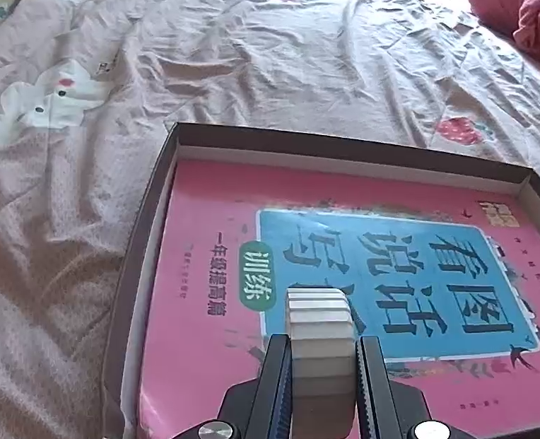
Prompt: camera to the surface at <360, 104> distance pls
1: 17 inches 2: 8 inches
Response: 1: 17 inches

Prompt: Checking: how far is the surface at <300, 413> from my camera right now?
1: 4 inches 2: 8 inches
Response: 1: 4 inches

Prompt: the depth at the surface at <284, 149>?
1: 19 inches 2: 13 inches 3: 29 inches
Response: 2: 13 inches

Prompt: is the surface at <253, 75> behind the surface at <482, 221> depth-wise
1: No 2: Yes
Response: 2: Yes

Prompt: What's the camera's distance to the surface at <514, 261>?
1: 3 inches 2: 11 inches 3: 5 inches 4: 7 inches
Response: 2: 11 inches

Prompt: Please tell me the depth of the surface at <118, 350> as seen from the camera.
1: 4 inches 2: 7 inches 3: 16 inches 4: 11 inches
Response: 2: 7 inches

